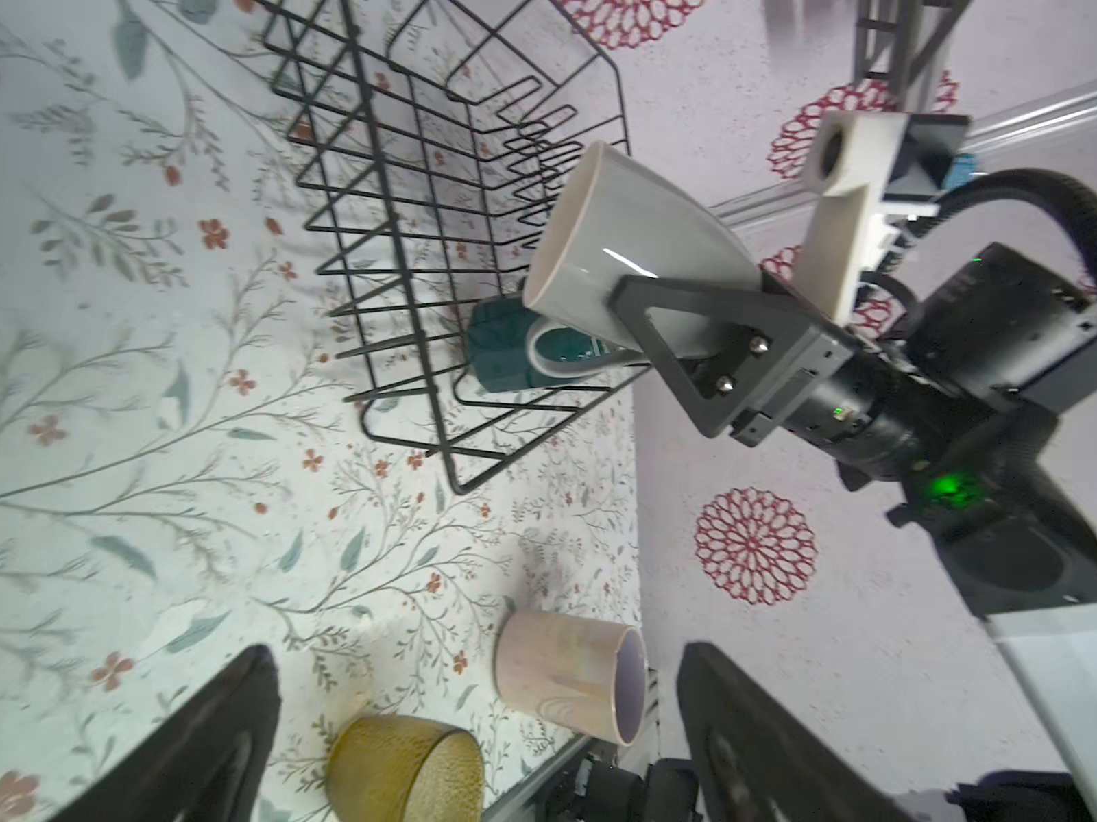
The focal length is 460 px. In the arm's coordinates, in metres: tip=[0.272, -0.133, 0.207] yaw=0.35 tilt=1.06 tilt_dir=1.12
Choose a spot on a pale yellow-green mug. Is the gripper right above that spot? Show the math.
Pale yellow-green mug: pixel (402, 763)
Spot straight below the gripper: (131, 578)
Offset right in the picture ≈ 0.115 m
Offset up in the picture ≈ -0.097 m
Picture right, in the arm's axes = (cos(yaw), sin(yaw)) = (cos(0.35), sin(0.35)) = (0.939, 0.343)
Picture up, in the arm's axes = (-sin(yaw), cos(yaw)) = (-0.343, 0.939)
Move = offset right × picture right + offset up × picture up = 0.115 × (0.939, 0.343) + (-0.097) × (-0.343, 0.939) = (0.141, -0.052) m
Target = tip + move = (0.272, -0.133) + (0.141, -0.052) = (0.413, -0.185) m
Distance to move = √(0.141² + (-0.052)²) = 0.150 m
Lined up (within 0.02 m)? 0.150 ≥ 0.02, so no
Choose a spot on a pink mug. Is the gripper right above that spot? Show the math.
Pink mug: pixel (572, 663)
Spot straight below the gripper: (131, 578)
Offset right in the picture ≈ 0.295 m
Offset up in the picture ≈ -0.093 m
Picture right, in the arm's axes = (cos(yaw), sin(yaw)) = (cos(0.35), sin(0.35)) = (0.939, 0.343)
Picture up, in the arm's axes = (-sin(yaw), cos(yaw)) = (-0.343, 0.939)
Move = offset right × picture right + offset up × picture up = 0.295 × (0.939, 0.343) + (-0.093) × (-0.343, 0.939) = (0.309, 0.014) m
Target = tip + move = (0.272, -0.133) + (0.309, 0.014) = (0.581, -0.119) m
Distance to move = √(0.309² + 0.014²) = 0.309 m
Lined up (within 0.02 m)? 0.309 ≥ 0.02, so no
